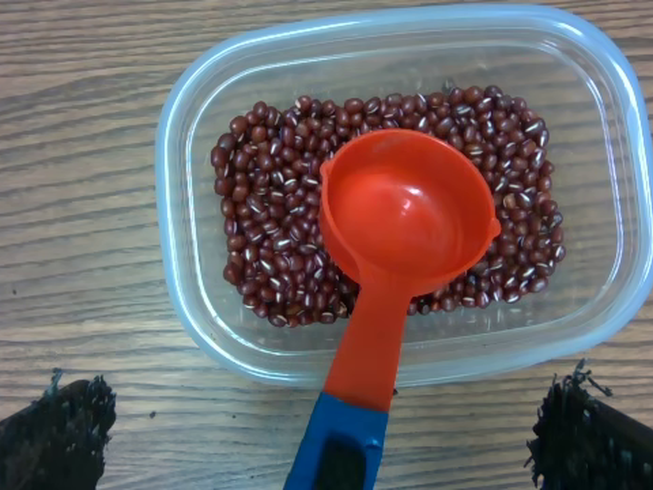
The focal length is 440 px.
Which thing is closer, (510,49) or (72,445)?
(72,445)

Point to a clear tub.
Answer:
[612,274]

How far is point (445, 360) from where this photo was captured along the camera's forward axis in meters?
0.139

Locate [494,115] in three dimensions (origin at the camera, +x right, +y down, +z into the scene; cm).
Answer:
(6.8, -5.3, 17.8)

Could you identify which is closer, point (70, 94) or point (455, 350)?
point (455, 350)

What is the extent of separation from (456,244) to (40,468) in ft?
0.459

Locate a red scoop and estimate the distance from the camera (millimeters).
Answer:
(408, 225), 174 millimeters

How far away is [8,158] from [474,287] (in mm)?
226

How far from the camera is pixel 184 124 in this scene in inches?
5.52

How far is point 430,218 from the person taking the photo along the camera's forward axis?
17.6 centimetres

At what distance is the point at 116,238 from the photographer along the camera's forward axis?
21.2 centimetres

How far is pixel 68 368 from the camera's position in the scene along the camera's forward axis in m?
0.209

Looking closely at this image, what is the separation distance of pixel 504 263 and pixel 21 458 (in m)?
0.167

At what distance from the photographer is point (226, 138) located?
0.167 m

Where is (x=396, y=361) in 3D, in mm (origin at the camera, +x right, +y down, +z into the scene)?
(21, 35, 132)

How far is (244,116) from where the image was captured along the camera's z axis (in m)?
0.169

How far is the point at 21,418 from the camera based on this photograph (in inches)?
2.81

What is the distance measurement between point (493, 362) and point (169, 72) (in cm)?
19.4

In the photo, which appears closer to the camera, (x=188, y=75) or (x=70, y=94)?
(x=188, y=75)
